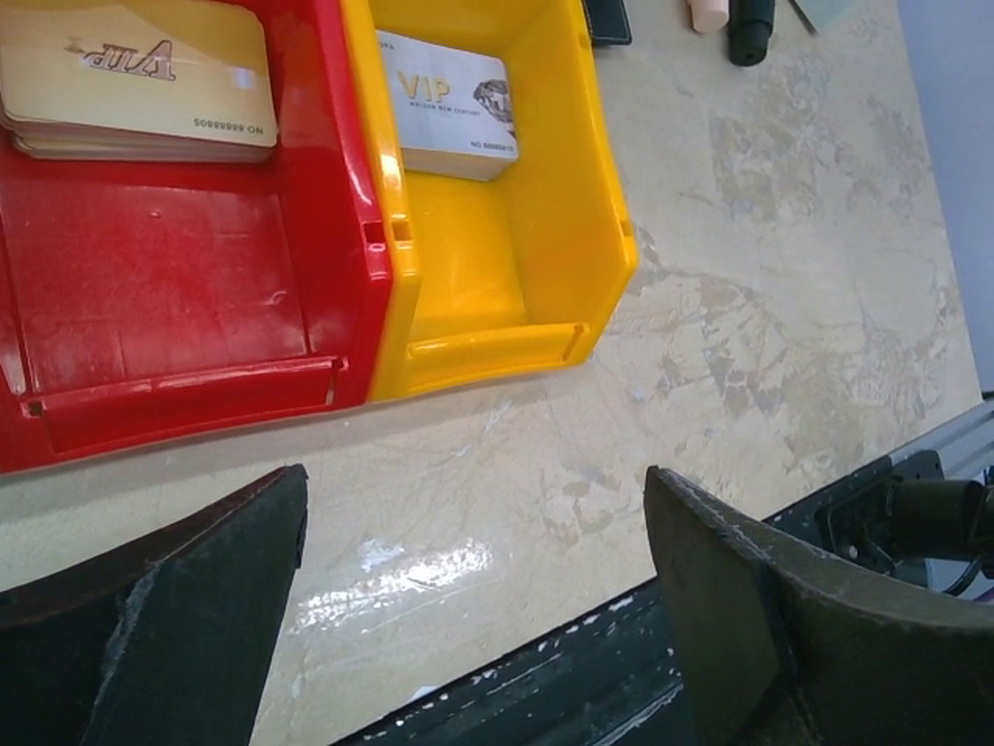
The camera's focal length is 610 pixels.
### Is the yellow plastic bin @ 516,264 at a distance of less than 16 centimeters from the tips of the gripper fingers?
No.

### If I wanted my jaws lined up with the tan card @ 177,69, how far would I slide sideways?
11.4 centimeters to the left.

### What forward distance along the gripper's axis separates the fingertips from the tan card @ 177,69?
15.5 centimeters.

